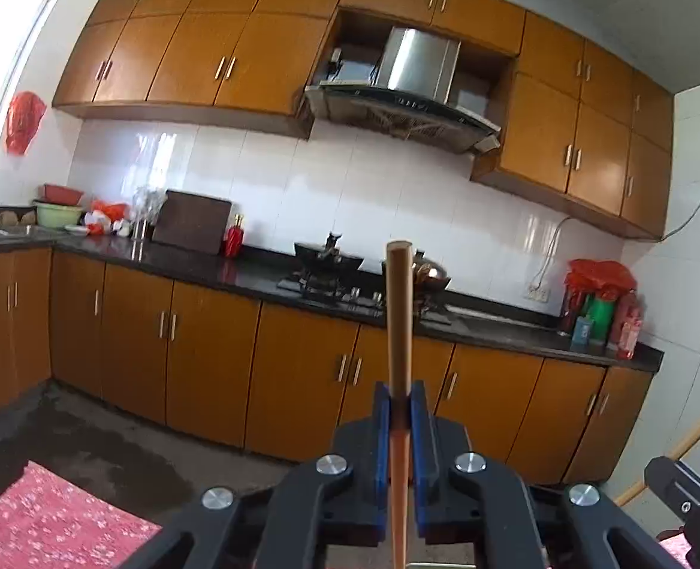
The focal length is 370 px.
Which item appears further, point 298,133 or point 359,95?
point 298,133

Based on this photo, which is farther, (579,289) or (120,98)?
(579,289)

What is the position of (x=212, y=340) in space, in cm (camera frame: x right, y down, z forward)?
(-54.0, 21.1, 135.6)

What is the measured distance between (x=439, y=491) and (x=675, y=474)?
145 millimetres

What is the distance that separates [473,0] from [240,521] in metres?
2.046

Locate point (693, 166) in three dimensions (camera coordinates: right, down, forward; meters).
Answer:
(1.808, -0.687, 1.252)

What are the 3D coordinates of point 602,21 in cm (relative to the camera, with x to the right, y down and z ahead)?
(131.6, -151.1, 128.7)

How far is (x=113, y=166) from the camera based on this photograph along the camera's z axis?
1.852 metres

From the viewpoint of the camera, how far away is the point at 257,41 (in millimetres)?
1403

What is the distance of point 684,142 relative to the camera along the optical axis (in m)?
1.322

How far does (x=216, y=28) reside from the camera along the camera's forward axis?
1.392m

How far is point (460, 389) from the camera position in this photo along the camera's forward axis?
4.490 feet

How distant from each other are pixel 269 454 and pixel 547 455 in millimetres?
1269

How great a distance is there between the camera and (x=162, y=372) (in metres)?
1.377

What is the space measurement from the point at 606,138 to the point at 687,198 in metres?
0.586

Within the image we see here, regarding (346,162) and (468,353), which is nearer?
(468,353)

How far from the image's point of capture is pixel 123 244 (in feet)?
5.211

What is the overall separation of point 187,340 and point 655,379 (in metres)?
2.205

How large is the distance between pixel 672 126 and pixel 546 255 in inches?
47.44

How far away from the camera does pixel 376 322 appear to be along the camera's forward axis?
1344 millimetres

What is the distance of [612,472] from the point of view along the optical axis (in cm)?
142.7
